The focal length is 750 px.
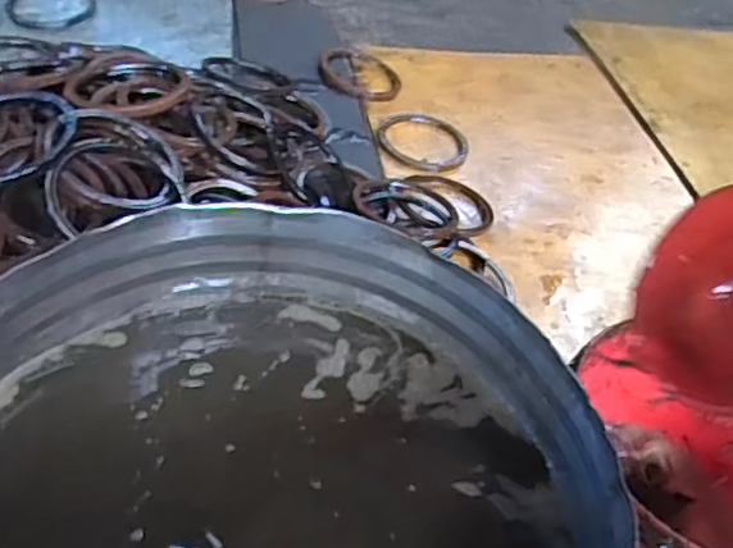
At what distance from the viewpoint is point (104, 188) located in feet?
3.578

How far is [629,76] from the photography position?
1886 mm

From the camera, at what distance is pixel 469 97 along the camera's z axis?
1.729 meters

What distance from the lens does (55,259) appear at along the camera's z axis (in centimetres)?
67.9

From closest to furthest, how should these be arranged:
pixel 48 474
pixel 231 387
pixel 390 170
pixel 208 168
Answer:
pixel 48 474
pixel 231 387
pixel 208 168
pixel 390 170

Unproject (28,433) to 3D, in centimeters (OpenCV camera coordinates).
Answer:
(-29.6, 14.0, 65.9)

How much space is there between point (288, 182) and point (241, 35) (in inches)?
29.92

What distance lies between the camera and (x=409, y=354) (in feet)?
2.630

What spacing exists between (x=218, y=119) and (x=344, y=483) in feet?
2.629

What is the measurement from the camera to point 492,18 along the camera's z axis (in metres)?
2.135

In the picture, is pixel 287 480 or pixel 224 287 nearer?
pixel 287 480

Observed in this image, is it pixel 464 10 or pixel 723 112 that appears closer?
pixel 723 112

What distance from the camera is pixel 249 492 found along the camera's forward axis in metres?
0.659

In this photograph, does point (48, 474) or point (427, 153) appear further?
point (427, 153)

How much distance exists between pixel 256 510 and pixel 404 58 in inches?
55.14

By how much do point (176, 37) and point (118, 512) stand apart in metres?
1.304

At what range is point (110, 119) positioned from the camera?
111.7cm

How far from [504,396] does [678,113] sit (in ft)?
4.104

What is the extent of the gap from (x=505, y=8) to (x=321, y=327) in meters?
1.673

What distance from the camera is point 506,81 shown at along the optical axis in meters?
1.790

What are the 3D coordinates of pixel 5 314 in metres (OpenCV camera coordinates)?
(-0.317, 0.035, 0.660)

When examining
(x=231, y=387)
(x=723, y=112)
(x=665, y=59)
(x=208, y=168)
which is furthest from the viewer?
(x=665, y=59)

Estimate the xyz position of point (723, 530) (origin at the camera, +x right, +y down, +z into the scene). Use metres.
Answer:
(0.405, 0.291, 0.852)
